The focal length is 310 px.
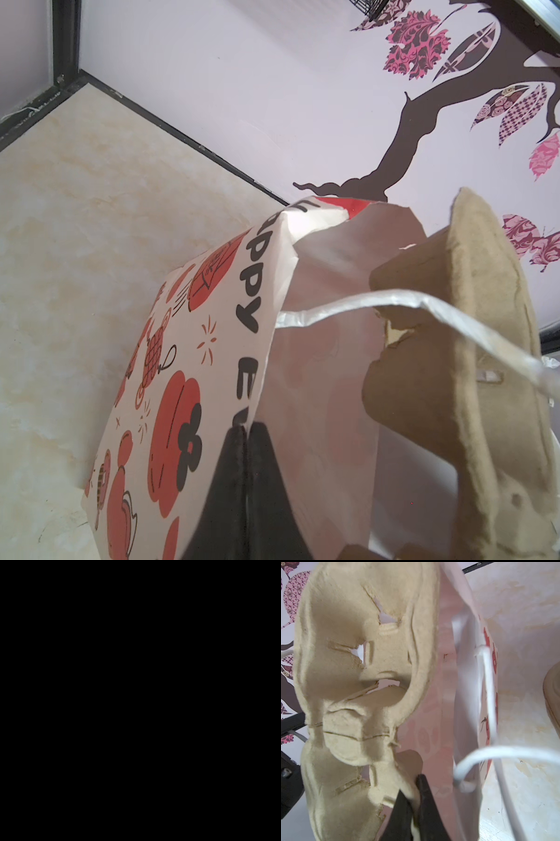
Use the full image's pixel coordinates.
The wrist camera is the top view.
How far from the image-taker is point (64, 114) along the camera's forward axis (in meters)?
0.44

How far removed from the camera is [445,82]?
1.660ft

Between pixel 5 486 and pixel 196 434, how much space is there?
0.895ft

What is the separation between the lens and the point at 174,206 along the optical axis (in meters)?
0.48

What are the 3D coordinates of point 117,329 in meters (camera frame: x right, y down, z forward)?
(-0.196, 0.055, 0.356)

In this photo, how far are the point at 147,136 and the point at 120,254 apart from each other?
23.5cm

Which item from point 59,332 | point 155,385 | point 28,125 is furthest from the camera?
point 28,125

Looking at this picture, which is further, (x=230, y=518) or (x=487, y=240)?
(x=487, y=240)

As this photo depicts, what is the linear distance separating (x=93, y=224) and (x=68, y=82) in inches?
11.88

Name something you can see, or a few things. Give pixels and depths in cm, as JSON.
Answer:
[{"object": "red-and-white printed paper bag", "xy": [192, 368], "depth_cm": 13.4}]

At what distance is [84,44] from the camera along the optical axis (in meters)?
0.49

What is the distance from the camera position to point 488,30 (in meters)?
0.46

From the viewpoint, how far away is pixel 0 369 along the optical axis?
27.8 centimetres

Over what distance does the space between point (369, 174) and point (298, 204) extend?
527mm

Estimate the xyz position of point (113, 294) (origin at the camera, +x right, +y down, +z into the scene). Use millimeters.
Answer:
(-210, 18, 370)

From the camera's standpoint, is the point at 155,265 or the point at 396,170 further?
the point at 396,170

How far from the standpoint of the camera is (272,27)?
0.46 meters

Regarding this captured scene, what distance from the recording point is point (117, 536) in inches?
6.24
